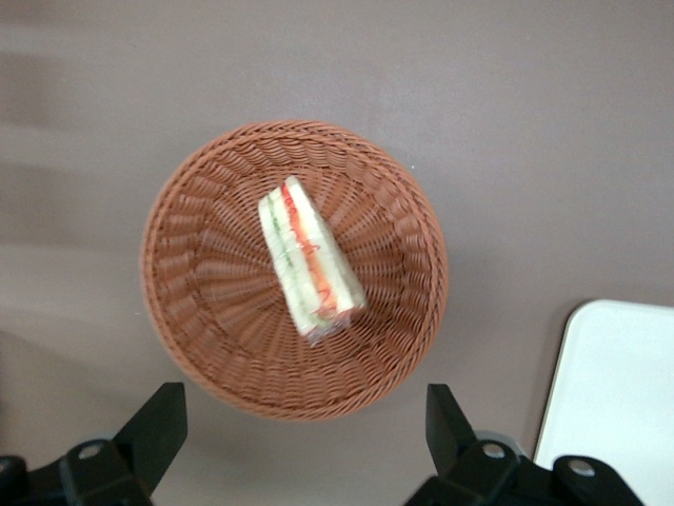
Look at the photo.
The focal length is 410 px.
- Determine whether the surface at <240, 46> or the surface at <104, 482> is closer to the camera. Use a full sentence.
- From the camera's viewpoint, the closer of the surface at <240, 46> and the surface at <104, 482> is the surface at <104, 482>.
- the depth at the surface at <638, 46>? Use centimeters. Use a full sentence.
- Measured from the camera, the surface at <638, 46> is 38.3 cm away.
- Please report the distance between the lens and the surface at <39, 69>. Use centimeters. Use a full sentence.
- The surface at <39, 69> appears at a camera distance of 41.3 cm.
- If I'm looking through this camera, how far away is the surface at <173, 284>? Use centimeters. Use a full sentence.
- The surface at <173, 284> appears at a camera distance of 41.4 cm.
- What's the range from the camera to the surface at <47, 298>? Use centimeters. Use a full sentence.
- The estimated depth of the surface at <47, 298> from the camera is 46.2 cm.
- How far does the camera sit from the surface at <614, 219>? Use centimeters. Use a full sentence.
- Along the camera's viewing axis, the surface at <614, 219> is 41.4 cm out.
